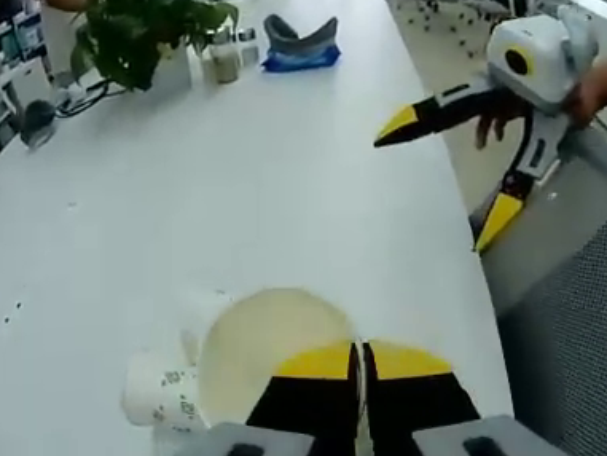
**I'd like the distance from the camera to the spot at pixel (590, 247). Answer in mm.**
approx. 226 millimetres

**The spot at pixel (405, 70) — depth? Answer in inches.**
approx. 26.0 inches

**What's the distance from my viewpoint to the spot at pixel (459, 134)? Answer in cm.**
approx. 185.5 centimetres

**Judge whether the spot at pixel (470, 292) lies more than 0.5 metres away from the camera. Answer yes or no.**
no

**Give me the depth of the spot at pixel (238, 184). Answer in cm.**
approx. 46.4 centimetres

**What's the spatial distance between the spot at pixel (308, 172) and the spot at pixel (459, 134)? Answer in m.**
approx. 1.754 metres

